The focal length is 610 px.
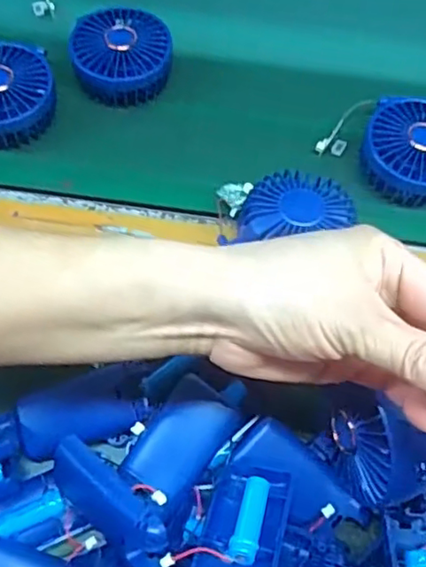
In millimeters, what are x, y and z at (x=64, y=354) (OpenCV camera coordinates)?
(-67, 32, 274)

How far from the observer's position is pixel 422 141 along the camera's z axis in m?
0.484

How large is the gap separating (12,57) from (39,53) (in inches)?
0.93

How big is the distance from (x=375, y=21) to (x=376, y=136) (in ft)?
0.924

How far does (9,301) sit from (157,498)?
0.143 m

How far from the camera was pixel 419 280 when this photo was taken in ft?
0.843

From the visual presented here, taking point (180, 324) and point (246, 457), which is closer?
point (180, 324)

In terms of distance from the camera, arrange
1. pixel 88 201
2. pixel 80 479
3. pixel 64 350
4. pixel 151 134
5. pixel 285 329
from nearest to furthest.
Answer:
pixel 285 329, pixel 64 350, pixel 80 479, pixel 88 201, pixel 151 134

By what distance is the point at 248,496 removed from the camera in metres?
0.355

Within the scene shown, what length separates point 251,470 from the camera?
37.4 centimetres

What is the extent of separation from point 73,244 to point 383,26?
0.577 meters

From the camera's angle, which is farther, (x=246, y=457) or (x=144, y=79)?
(x=144, y=79)

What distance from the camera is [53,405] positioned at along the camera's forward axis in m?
0.402

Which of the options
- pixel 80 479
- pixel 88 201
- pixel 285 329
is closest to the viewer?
pixel 285 329

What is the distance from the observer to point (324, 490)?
1.246 feet

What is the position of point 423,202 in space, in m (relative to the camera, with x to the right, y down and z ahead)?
(0.167, -0.065, 0.487)

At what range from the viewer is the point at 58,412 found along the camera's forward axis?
0.400 m

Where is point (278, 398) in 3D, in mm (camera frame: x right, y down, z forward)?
(46, 80, 426)

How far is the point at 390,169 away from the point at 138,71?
8.71 inches

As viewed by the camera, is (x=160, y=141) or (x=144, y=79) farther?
(x=160, y=141)

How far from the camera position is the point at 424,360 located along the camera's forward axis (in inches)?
9.48

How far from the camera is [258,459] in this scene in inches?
14.77

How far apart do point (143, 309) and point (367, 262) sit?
0.096 m
